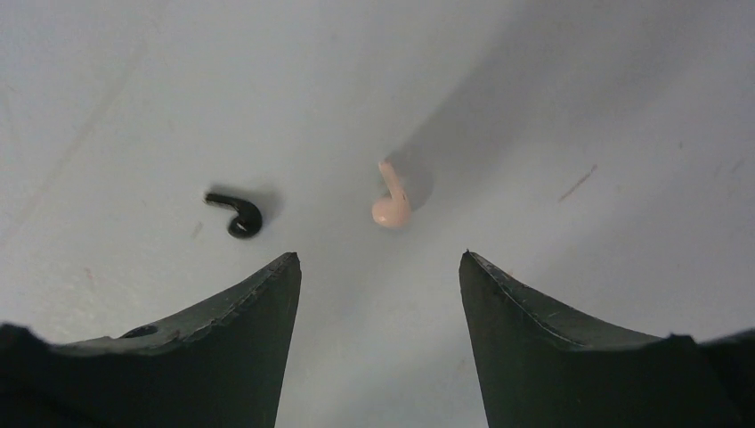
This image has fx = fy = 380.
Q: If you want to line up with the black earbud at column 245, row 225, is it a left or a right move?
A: My answer: left.
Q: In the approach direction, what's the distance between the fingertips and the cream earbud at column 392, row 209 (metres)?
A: 0.04 metres ahead.
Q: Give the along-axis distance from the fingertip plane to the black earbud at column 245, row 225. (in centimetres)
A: Around 3 centimetres forward.
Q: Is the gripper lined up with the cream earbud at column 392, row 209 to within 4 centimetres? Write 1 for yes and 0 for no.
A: 1
